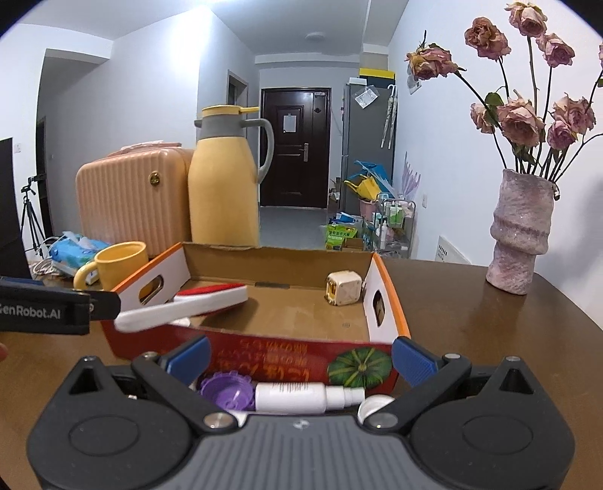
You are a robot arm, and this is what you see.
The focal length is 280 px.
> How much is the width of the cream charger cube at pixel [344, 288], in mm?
about 53 mm
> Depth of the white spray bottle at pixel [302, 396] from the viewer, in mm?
about 221 mm
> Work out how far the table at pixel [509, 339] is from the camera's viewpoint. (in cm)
about 32.1 cm
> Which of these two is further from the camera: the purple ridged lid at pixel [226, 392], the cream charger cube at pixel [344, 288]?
the cream charger cube
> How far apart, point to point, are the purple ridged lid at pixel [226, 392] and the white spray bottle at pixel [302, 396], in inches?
about 2.8 in
